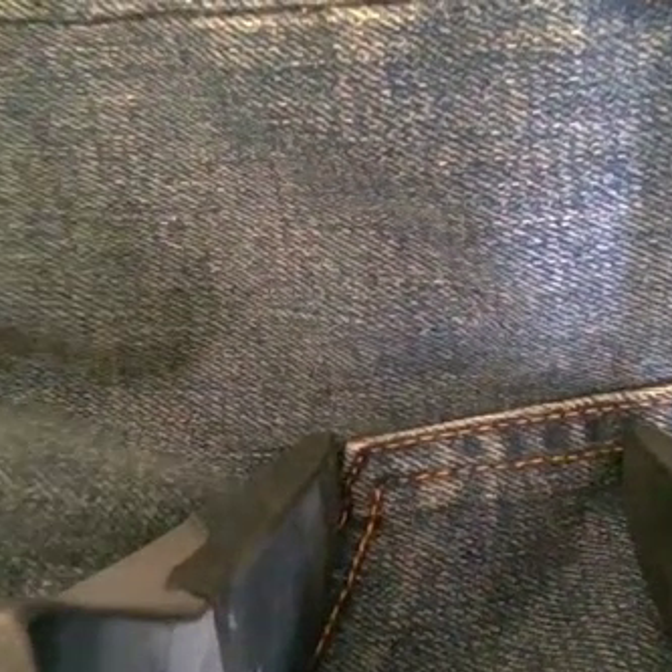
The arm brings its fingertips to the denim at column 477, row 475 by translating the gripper 0.1cm to the left, 0.1cm up and 0.1cm back.
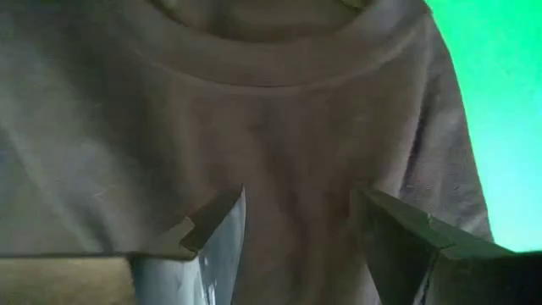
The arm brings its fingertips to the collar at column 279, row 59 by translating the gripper 0.6cm to the left, 5.2cm up and 4.1cm forward.
